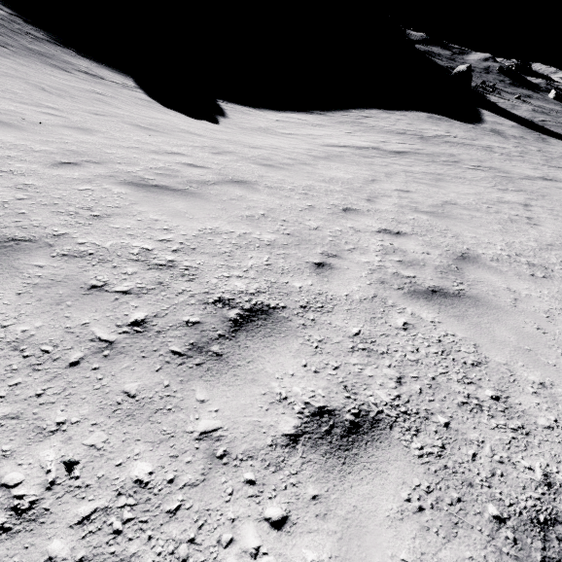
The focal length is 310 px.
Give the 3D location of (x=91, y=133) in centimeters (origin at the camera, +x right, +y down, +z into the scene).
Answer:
(-426, -332, 680)

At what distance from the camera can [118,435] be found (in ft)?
5.14

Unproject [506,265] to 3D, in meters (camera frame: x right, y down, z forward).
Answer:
(3.54, -0.25, 5.00)

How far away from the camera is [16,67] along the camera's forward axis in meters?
11.4

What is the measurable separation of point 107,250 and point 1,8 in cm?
2826

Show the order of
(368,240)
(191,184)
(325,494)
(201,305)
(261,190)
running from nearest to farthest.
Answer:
(325,494) → (201,305) → (368,240) → (191,184) → (261,190)

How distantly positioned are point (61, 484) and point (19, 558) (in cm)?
25

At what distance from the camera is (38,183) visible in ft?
12.2

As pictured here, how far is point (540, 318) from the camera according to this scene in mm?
3728

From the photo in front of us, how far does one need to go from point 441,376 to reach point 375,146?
58.1 feet

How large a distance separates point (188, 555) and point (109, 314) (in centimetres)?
151

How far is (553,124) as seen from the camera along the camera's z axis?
47.0 m

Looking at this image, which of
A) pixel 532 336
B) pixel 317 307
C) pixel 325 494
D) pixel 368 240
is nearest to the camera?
pixel 325 494

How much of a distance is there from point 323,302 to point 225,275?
97 centimetres

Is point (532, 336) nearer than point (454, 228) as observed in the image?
Yes

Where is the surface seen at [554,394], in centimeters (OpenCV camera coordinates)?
(225, 93, 265)

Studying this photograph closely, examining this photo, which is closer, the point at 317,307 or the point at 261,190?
the point at 317,307

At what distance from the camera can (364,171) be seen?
1045 cm

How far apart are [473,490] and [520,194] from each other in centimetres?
1306

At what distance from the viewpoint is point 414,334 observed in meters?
2.90

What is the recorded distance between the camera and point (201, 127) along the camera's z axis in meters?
12.3

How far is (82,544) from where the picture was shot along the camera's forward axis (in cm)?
122

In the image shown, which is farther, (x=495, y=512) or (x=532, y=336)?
(x=532, y=336)
